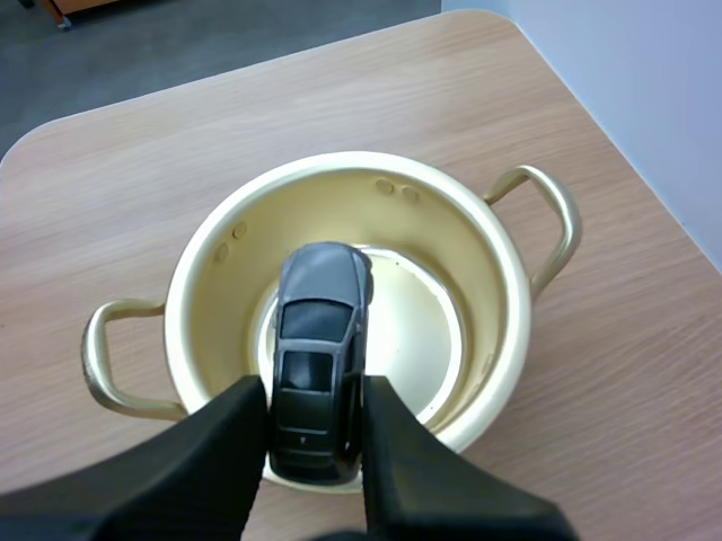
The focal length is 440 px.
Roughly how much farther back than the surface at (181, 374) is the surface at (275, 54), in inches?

about 52.2 inches

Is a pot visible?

yes

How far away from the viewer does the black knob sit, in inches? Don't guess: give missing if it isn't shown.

missing

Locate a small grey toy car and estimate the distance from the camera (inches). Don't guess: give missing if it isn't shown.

(319, 349), 4.3 inches

